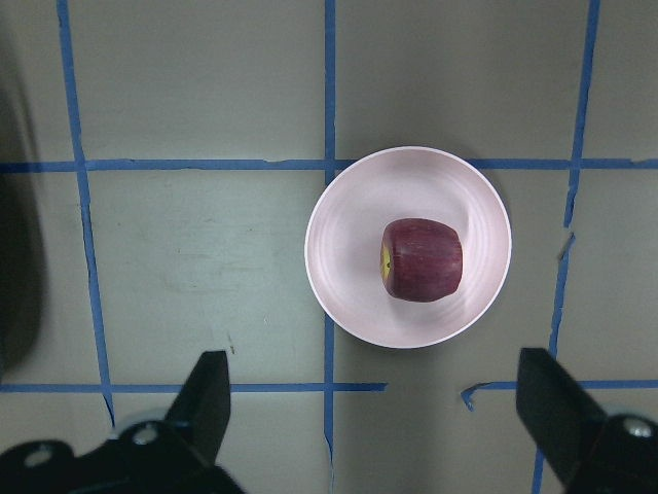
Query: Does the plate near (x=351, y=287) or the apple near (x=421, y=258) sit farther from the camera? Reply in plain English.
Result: The plate is deeper.
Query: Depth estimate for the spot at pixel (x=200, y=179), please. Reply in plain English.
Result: Roughly 18.3 in from the viewpoint.
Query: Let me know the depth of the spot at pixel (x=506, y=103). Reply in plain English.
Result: I'd estimate 17.9 in.
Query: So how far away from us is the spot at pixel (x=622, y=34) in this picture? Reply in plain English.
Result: Its depth is about 17.3 in.
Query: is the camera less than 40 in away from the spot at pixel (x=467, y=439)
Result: Yes
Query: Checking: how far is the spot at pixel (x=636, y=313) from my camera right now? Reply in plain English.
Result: Around 19.9 in.
